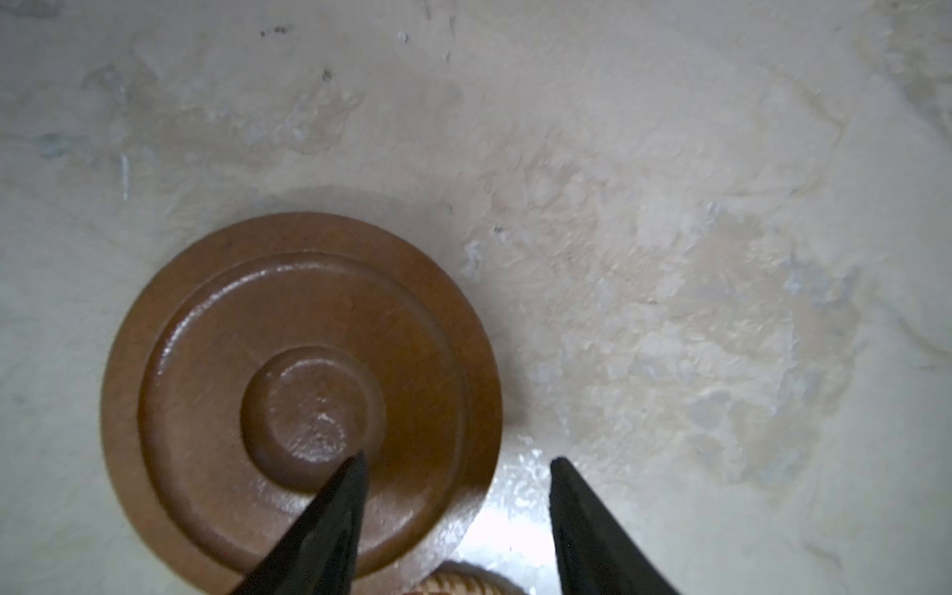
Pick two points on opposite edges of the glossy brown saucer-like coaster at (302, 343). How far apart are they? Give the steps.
True size ≈ 11.0 cm
Edge pixels: (102, 402), (501, 404)
Size in pixels = √((501 - 102)² + (404 - 402)²) = 399 px
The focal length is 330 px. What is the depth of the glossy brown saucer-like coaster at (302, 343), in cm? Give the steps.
Distance from the camera = focal length × true size / size in pixels = 330 × 11.0 / 399 = 9.1 cm
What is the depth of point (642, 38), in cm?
10.2
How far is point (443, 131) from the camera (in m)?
0.100
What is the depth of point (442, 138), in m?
0.100
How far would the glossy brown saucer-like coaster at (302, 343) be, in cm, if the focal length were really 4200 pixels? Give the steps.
Distance from the camera = focal length × true size / size in pixels = 4200 × 11.0 / 399 = 115.8 cm
